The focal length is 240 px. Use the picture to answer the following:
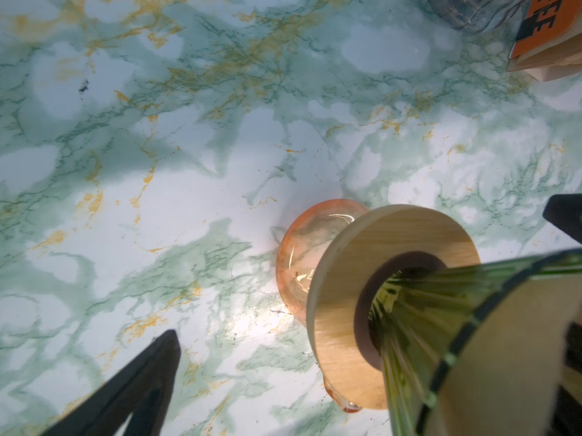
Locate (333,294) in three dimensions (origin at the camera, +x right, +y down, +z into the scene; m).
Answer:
(0.020, 0.032, 0.112)

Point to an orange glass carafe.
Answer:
(301, 249)

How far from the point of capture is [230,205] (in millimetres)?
193

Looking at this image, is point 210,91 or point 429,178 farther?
point 429,178

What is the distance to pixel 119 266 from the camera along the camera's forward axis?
18.3cm

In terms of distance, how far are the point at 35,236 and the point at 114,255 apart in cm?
4.7

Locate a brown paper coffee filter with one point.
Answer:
(522, 340)

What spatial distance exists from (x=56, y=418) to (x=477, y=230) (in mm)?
393

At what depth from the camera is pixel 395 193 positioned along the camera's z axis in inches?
8.87

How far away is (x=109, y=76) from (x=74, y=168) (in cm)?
6.2

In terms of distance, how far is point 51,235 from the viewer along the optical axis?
0.170 m

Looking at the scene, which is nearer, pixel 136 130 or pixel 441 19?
pixel 136 130

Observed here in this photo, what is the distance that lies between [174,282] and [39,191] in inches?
4.03

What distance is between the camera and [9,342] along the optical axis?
0.177 m

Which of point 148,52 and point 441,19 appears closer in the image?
point 148,52

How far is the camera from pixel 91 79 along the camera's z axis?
0.159 meters

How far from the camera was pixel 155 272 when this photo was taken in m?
0.190

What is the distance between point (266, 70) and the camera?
182 millimetres

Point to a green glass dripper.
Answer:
[461,301]

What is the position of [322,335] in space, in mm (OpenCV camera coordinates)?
(15, 49, 114)

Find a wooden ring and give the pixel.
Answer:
(345,286)
